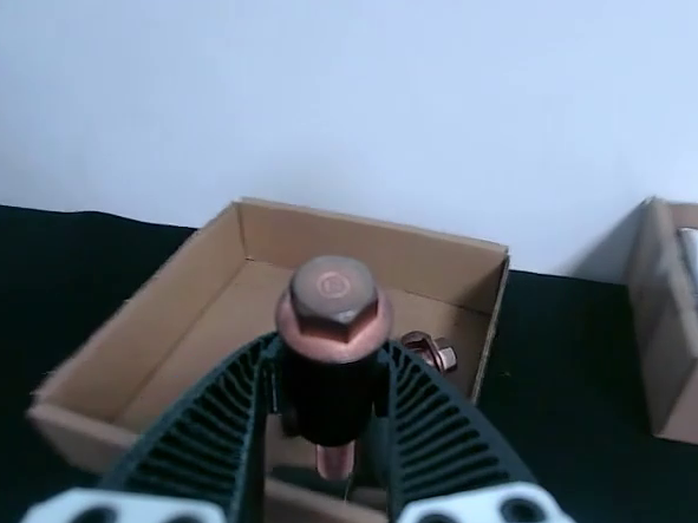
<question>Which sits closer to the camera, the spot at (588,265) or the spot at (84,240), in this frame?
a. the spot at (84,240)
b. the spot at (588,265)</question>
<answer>b. the spot at (588,265)</answer>
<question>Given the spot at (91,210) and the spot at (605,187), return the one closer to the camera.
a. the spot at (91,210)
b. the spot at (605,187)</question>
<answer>b. the spot at (605,187)</answer>
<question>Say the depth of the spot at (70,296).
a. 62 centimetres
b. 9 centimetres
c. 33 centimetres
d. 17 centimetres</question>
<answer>c. 33 centimetres</answer>
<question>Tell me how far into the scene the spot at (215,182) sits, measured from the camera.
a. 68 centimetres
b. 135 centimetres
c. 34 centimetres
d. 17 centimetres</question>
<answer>c. 34 centimetres</answer>
